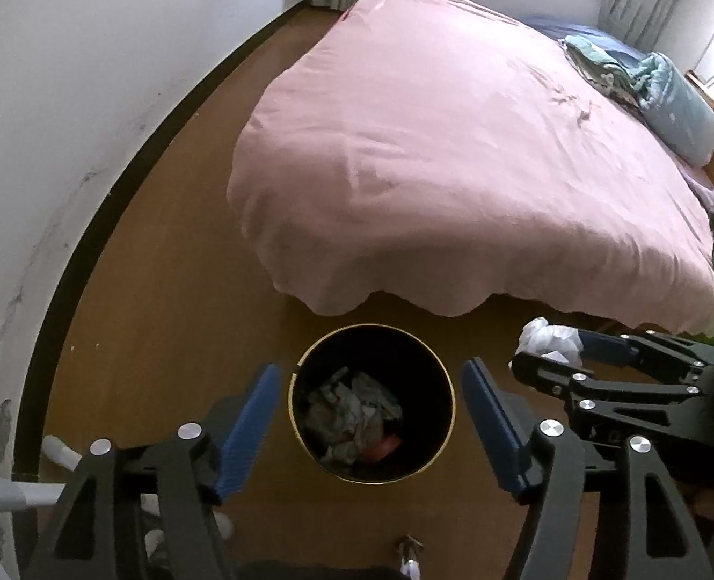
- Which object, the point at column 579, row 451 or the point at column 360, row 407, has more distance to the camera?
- The point at column 360, row 407
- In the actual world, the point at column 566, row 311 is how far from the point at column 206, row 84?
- About 146.2 cm
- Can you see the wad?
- Yes
